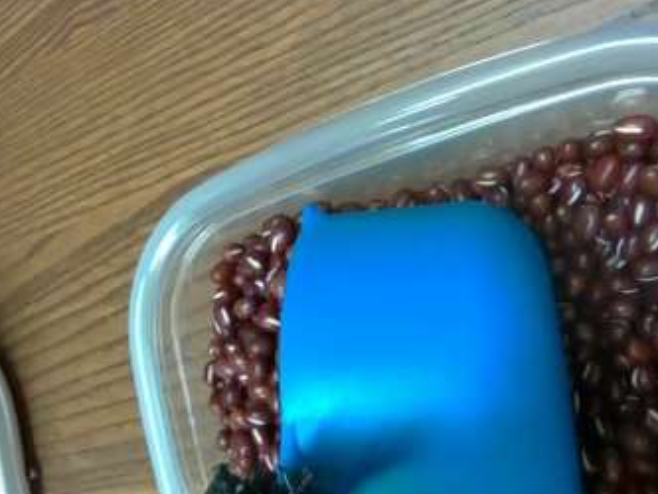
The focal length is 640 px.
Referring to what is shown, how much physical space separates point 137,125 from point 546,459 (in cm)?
20.5

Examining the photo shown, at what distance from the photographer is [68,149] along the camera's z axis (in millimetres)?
278

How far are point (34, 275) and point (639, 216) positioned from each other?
0.25 m

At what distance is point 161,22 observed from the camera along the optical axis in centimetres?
25.1

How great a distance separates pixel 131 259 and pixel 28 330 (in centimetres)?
7.7

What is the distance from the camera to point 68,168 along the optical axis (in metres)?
0.28

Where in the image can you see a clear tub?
[164, 299]

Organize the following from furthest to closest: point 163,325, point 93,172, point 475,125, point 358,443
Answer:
point 93,172, point 163,325, point 475,125, point 358,443

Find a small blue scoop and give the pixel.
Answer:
[435,388]

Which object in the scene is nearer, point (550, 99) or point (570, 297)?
point (550, 99)

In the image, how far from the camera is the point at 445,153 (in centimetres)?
14.2

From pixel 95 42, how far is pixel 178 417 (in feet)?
0.58

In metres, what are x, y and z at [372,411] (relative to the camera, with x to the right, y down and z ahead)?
(0.007, 0.029, 0.111)

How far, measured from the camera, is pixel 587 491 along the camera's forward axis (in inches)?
5.79

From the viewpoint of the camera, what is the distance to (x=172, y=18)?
249 mm

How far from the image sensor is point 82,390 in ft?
0.91

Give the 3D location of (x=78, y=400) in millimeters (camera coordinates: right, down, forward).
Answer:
(-113, 69, 279)

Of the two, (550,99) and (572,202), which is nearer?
(550,99)

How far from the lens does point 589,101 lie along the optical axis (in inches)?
4.97
